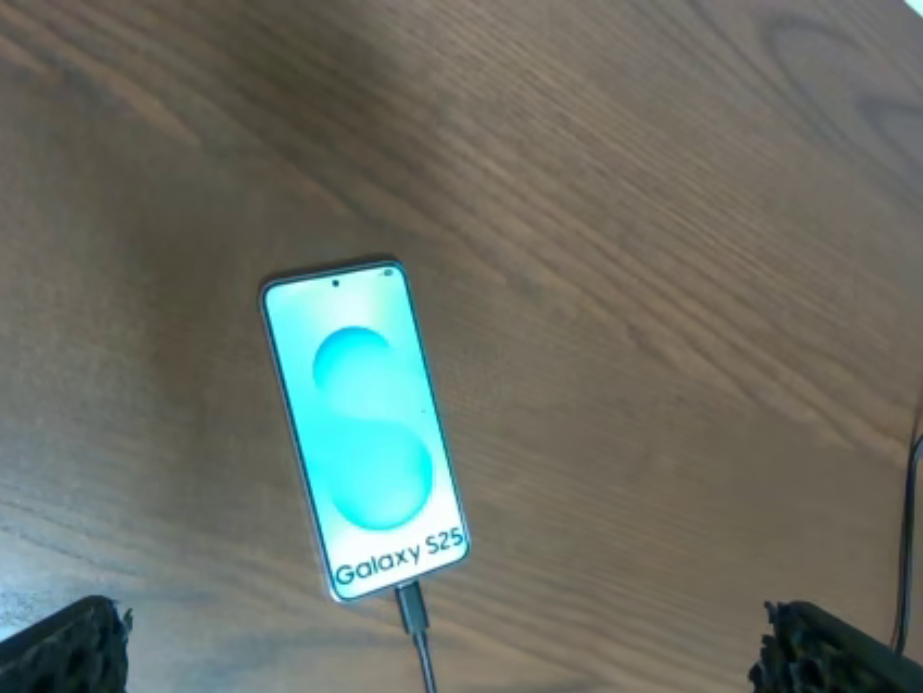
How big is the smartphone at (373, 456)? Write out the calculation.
Actual size ≈ 14.5 cm
Opposite edges: (329, 270), (403, 581)
Apparent size = √((403 − 329)² + (581 − 270)²) = 320 px
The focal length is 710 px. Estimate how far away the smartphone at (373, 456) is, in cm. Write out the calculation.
Depth = focal length × actual size ÷ apparent size = 710 × 14.5 ÷ 320 = 32.2 cm
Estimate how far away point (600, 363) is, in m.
0.390
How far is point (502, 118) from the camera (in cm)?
37.3
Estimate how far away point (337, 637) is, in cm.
31.8
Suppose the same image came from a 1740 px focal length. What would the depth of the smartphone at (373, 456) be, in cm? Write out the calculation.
Depth = focal length × actual size ÷ apparent size = 1740 × 14.5 ÷ 320 = 78.8 cm
